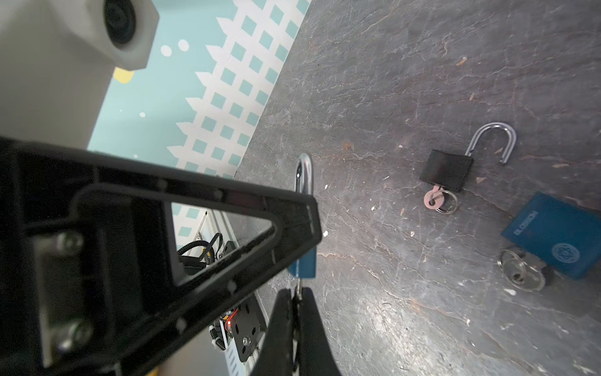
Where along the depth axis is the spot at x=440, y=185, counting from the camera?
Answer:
~19.0 cm
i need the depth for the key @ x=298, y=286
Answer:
~9.4 cm
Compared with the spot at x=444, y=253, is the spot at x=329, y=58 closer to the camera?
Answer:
No
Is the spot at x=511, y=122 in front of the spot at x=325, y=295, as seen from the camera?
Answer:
Yes
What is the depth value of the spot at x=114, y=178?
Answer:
~6.0 cm
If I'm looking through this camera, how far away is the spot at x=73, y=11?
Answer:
~6.9 cm
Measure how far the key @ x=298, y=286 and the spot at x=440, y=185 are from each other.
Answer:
~16.0 cm
